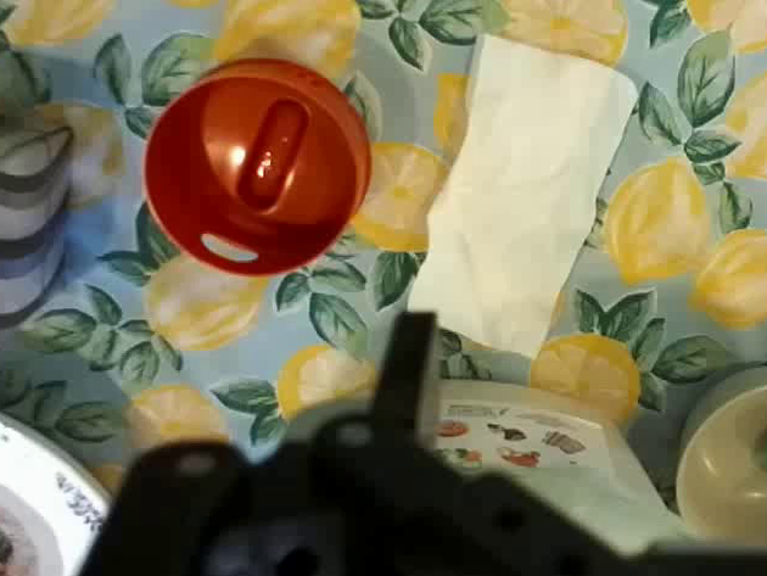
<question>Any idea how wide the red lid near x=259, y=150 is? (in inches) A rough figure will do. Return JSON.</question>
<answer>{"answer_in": 5}</answer>
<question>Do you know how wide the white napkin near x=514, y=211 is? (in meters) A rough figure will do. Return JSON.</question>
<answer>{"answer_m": 0.10}</answer>
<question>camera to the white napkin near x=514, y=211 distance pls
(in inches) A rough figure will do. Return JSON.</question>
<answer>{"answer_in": 22}</answer>
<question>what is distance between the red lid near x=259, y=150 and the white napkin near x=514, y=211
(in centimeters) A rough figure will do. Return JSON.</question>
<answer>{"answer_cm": 16}</answer>
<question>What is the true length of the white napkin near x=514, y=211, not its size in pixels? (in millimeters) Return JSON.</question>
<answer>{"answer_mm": 195}</answer>
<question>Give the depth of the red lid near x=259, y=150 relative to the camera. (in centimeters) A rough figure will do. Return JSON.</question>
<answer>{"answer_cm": 55}</answer>
